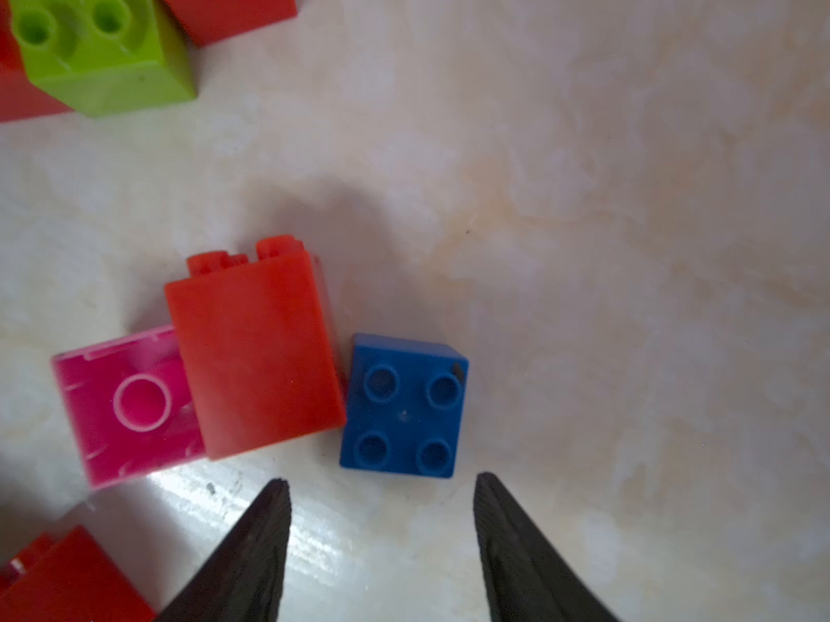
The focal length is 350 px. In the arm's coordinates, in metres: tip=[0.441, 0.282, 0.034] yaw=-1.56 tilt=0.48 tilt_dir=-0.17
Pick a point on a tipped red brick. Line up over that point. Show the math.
Tipped red brick: pixel (254, 355)
Spot straight below the gripper: (378, 463)
Offset right in the picture ≈ -0.032 m
Offset up in the picture ≈ 0.038 m
Picture right, in the arm's axes = (cos(yaw), sin(yaw)) = (cos(-1.56), sin(-1.56)) = (0.011, -1.000)
Picture up, in the arm's axes = (-sin(yaw), cos(yaw)) = (1.000, 0.011)
Move = offset right × picture right + offset up × picture up = -0.032 × (0.011, -1.000) + 0.038 × (1.000, 0.011) = (0.038, 0.032) m
New position = tip + move = (0.441, 0.282) + (0.038, 0.032) = (0.479, 0.314) m
Length of the move = √(0.038² + 0.032²) = 0.050 m
Already lined up (within 0.02 m)? 0.050 ≥ 0.02, so no
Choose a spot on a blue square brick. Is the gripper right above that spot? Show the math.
Blue square brick: pixel (402, 406)
Spot straight below the gripper: (378, 463)
Offset right in the picture ≈ 0.005 m
Offset up in the picture ≈ 0.023 m
Picture right, in the arm's axes = (cos(yaw), sin(yaw)) = (cos(-1.56), sin(-1.56)) = (0.011, -1.000)
Picture up, in the arm's axes = (-sin(yaw), cos(yaw)) = (1.000, 0.011)
Move = offset right × picture right + offset up × picture up = 0.005 × (0.011, -1.000) + 0.023 × (1.000, 0.011) = (0.023, -0.005) m
New position = tip + move = (0.441, 0.282) + (0.023, -0.005) = (0.464, 0.277) m
Length of the move = √(0.023² + (-0.005)²) = 0.024 m
Lined up (within 0.02 m)? 0.024 ≥ 0.02, so no
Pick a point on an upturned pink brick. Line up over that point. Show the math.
Upturned pink brick: pixel (134, 406)
Spot straight below the gripper: (378, 463)
Offset right in the picture ≈ -0.064 m
Offset up in the picture ≈ 0.025 m
Picture right, in the arm's axes = (cos(yaw), sin(yaw)) = (cos(-1.56), sin(-1.56)) = (0.011, -1.000)
Picture up, in the arm's axes = (-sin(yaw), cos(yaw)) = (1.000, 0.011)
Move = offset right × picture right + offset up × picture up = -0.064 × (0.011, -1.000) + 0.025 × (1.000, 0.011) = (0.024, 0.064) m
New position = tip + move = (0.441, 0.282) + (0.024, 0.064) = (0.465, 0.346) m
Length of the move = √(0.024² + 0.064²) = 0.068 m
Already lined up (within 0.02 m)? 0.068 ≥ 0.02, so no
